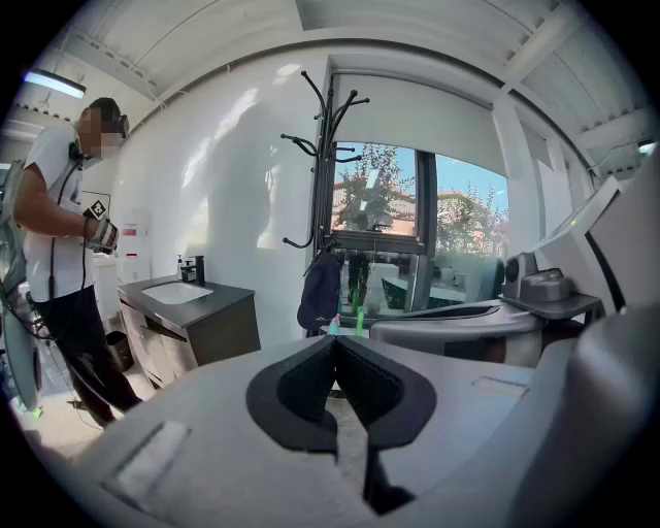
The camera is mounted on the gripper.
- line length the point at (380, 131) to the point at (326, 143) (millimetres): 690
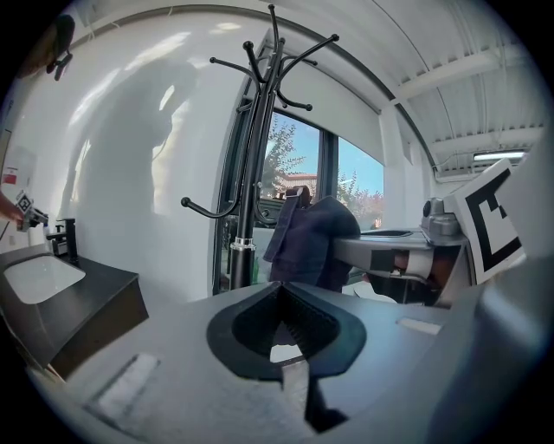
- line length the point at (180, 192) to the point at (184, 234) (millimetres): 151
